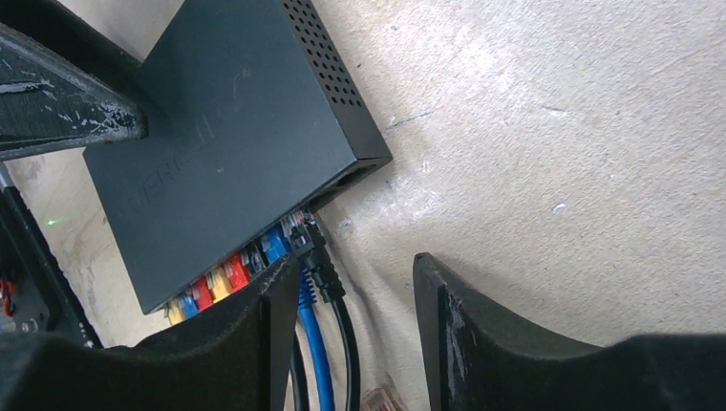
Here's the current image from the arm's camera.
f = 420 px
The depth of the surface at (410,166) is 15.0 centimeters.
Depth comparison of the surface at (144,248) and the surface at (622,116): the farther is the surface at (144,248).
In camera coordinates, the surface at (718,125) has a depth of 10.3 centimeters.
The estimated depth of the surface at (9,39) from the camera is 13.6 centimeters.
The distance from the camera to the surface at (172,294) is 19.5 centimeters.
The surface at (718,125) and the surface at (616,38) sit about 3.4 centimeters from each other.
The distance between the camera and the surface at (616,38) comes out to 11.3 centimeters.
